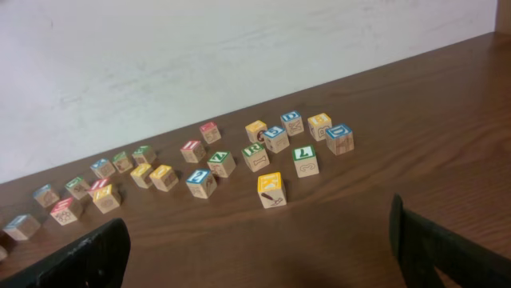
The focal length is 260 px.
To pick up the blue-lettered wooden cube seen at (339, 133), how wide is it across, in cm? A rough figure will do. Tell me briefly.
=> In reality, the blue-lettered wooden cube seen at (339, 133) is 4cm wide.
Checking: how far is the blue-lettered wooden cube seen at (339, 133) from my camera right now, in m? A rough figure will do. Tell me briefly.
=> The distance from the camera to the blue-lettered wooden cube seen at (339, 133) is 0.37m.
